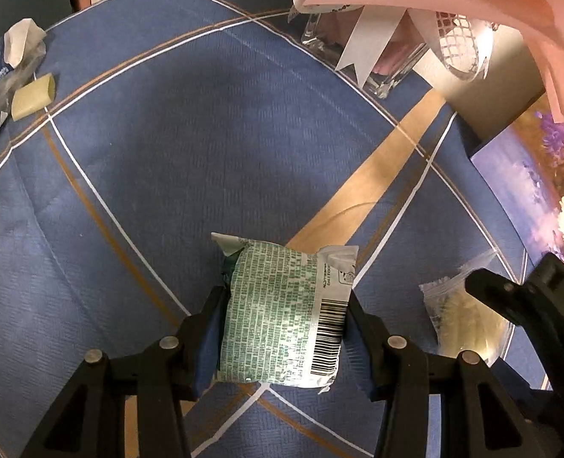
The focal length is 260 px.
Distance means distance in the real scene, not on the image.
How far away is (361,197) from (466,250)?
12.0cm

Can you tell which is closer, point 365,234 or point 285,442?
point 285,442

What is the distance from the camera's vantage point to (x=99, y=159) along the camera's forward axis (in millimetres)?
130

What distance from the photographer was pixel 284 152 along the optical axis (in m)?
0.166

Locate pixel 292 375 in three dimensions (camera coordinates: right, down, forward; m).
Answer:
(0.004, 0.060, 0.095)

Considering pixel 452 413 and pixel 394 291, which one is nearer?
pixel 452 413

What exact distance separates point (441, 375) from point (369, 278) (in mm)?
94

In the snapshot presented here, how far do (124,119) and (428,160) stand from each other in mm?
253

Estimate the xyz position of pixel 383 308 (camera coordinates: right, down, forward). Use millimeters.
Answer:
(64, 50, 151)

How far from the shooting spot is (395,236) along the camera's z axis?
0.170 m

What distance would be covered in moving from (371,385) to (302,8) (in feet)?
0.731

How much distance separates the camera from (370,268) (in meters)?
0.157

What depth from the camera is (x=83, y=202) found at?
4.71 inches

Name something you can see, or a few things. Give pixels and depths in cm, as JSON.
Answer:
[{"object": "green-printed snack packet", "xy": [285, 313], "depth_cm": 9.9}]

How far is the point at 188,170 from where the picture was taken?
0.144 m

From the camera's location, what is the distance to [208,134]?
15.6cm

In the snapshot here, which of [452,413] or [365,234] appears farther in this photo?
[365,234]

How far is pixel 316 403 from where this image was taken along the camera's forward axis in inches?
4.79
